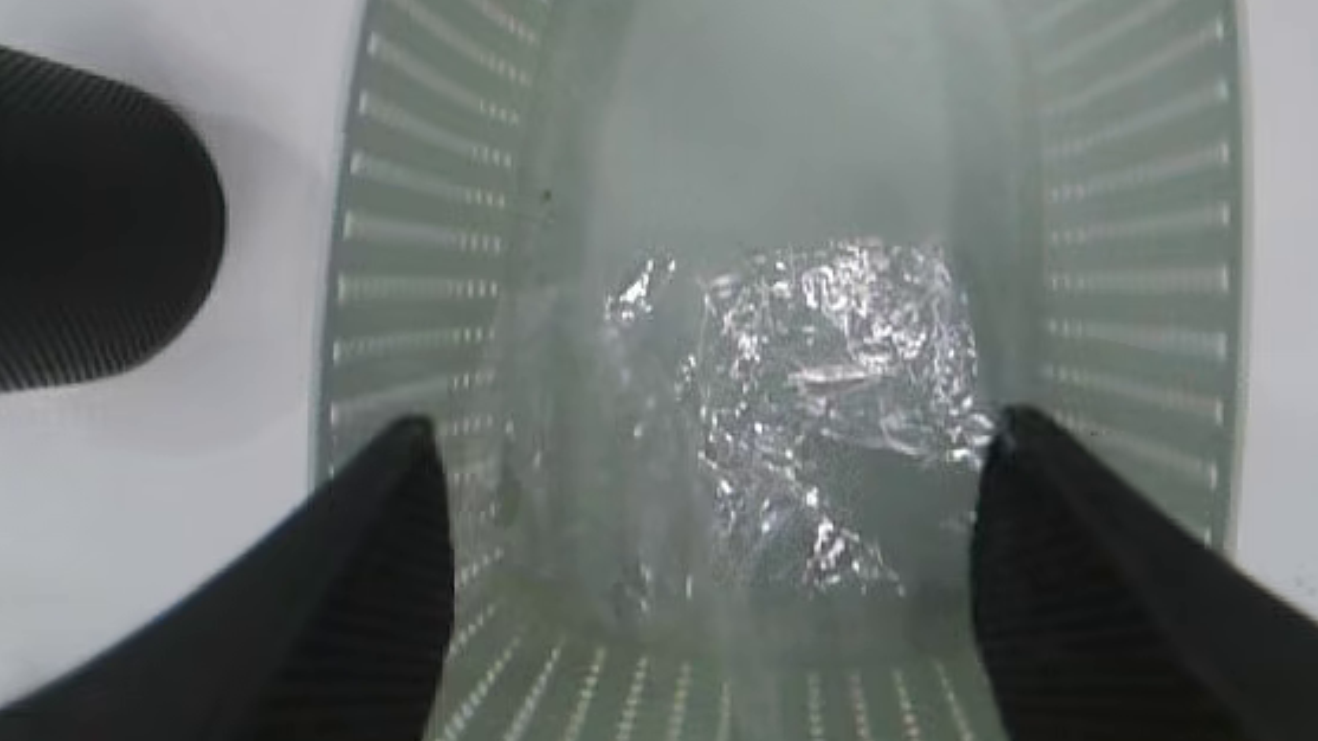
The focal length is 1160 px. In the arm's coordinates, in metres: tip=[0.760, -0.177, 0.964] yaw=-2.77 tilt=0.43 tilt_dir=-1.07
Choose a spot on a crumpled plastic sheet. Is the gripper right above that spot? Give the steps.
Crumpled plastic sheet: at (796, 391)
Spot straight below the gripper: (731, 305)
Gap right in the picture ≈ 0.017 m
Gap up in the picture ≈ -0.020 m
Picture right, in the arm's axes = (cos(yaw), sin(yaw)) = (cos(-2.77), sin(-2.77)) = (-0.932, -0.363)
Picture up, in the arm's axes = (-sin(yaw), cos(yaw)) = (0.363, -0.932)
Move = gap right × picture right + gap up × picture up = 0.017 × (-0.932, -0.363) + (-0.020) × (0.363, -0.932) = (-0.023, 0.012) m
Target = tip + move = (0.760, -0.177) + (-0.023, 0.012) = (0.737, -0.165) m
Distance to move = √((-0.023)² + 0.012²) = 0.026 m
Lined up (within 0.02 m)? 0.026 ≥ 0.02, so no
